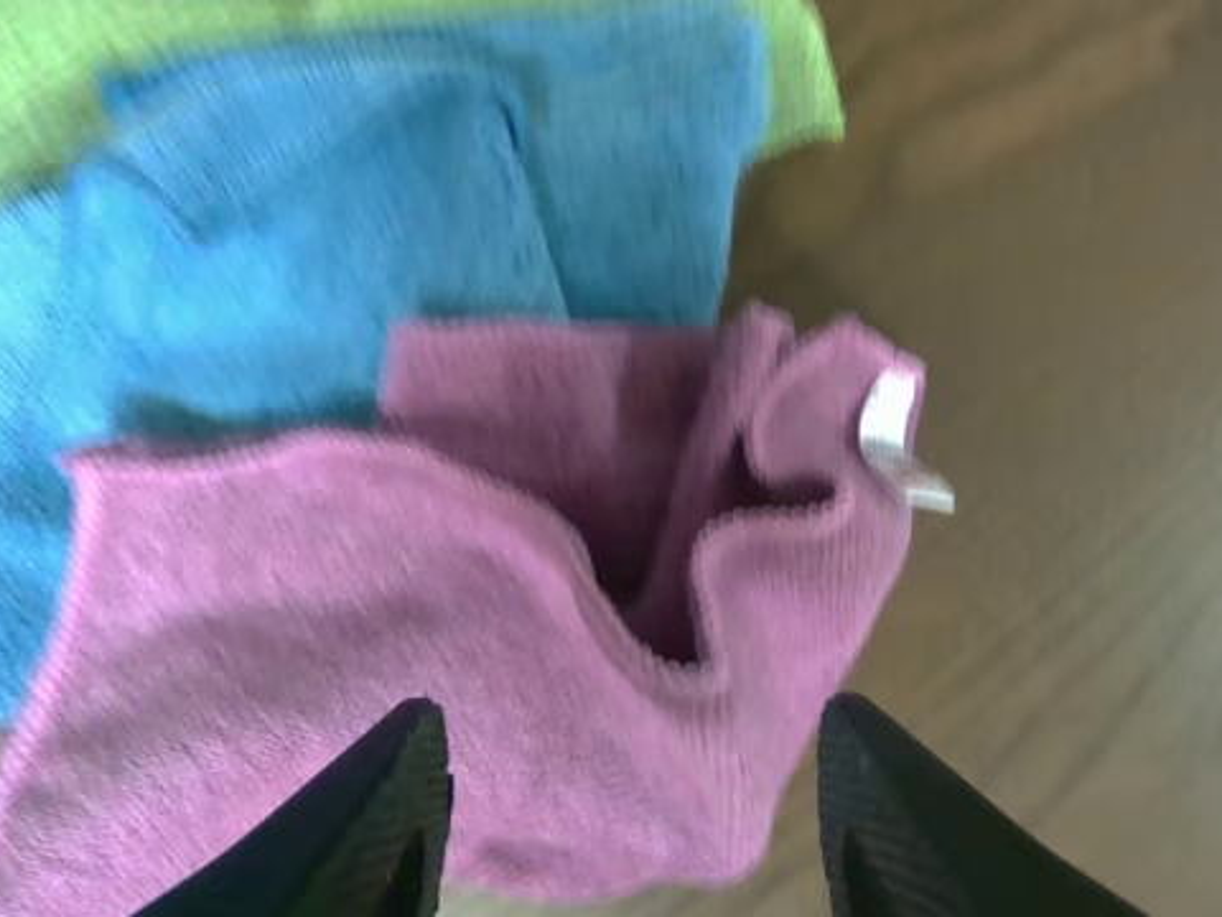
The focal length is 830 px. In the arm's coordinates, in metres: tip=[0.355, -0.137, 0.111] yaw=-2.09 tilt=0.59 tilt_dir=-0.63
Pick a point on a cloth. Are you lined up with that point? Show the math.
Cloth: pixel (329, 574)
Where the gripper would land: (600, 692)
Error right in the picture: about -0.059 m
Error up in the picture: about 0.020 m
Picture right, in the arm's axes = (cos(yaw), sin(yaw)) = (cos(-2.09), sin(-2.09)) = (-0.496, -0.868)
Picture up, in the arm's axes = (-sin(yaw), cos(yaw)) = (0.868, -0.496)
Move = error right * picture right + error up * picture up = -0.059 * (-0.496, -0.868) + 0.020 * (0.868, -0.496) = (0.047, 0.041) m
Target = tip + move = (0.355, -0.137) + (0.047, 0.041) = (0.402, -0.096) m
Length of the move = sqrt(0.047^2 + 0.041^2) = 0.062 m
Lined up (within 0.02 m)? 0.062 >= 0.02, so no
